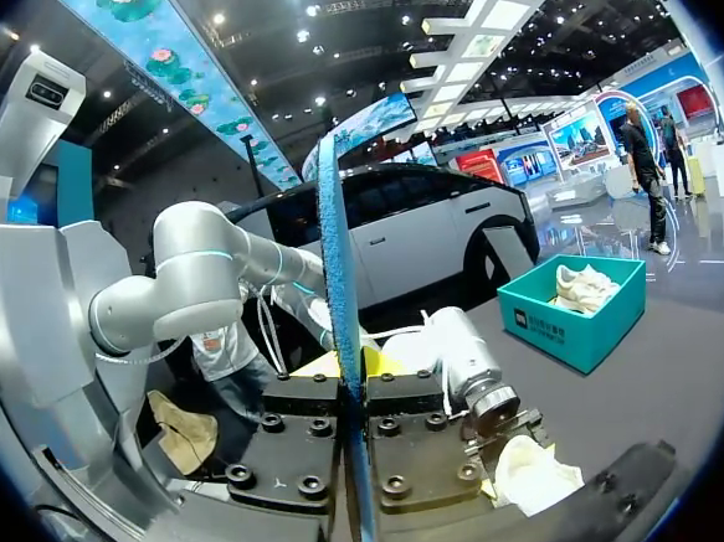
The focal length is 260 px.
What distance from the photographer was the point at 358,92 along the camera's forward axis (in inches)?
226.62

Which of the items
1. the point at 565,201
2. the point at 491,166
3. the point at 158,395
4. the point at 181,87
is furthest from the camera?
the point at 491,166

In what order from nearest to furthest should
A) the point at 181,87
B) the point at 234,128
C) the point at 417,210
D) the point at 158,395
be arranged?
the point at 158,395, the point at 417,210, the point at 181,87, the point at 234,128

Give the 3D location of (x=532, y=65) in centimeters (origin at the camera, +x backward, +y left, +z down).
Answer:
(-482.4, -527.6, -607.1)

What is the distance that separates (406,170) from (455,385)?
8.328 feet

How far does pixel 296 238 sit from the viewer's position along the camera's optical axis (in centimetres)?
272.0

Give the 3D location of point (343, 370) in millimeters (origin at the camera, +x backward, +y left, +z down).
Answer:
(-93, 7, 37)

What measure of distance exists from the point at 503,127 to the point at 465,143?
64.87 inches

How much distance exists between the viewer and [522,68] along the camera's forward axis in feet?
16.790

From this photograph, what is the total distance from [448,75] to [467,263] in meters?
5.870

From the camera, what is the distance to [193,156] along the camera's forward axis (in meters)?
5.433

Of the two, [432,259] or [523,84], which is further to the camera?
[523,84]

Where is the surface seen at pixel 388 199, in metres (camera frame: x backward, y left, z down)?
(-2.700, -0.277, -0.757)

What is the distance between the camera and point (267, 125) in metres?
5.875

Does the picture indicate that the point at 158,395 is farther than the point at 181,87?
No

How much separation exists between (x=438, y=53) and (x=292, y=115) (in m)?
4.212

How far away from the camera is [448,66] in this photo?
199.49 inches

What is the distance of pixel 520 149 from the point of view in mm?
5840

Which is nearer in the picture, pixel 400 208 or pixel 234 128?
pixel 400 208

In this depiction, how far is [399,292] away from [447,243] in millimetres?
714

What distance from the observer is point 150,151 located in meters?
4.644

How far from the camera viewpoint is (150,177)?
4994 millimetres

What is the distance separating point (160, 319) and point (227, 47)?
19.132 feet
